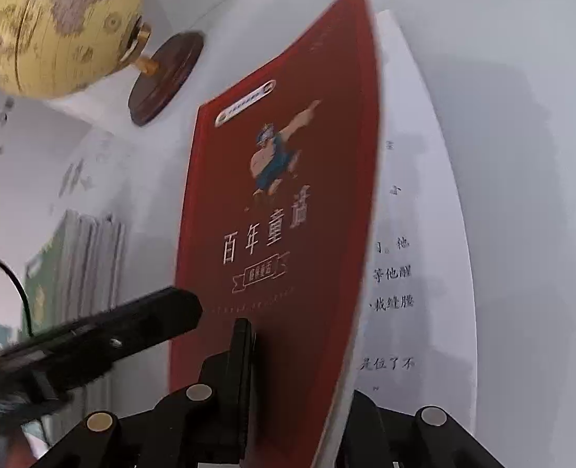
For this image, determine the depth of the yellow globe seen at (58, 19).

170 mm.

Between the spot at pixel (460, 310) and the printed white page seen at (418, 212), what's closest to the camera?

The spot at pixel (460, 310).

Compute the depth of the spot at pixel (455, 249) in camera coordinates.

105 mm.

How far does the camera sit from the spot at pixel (7, 168)?

1125 mm.

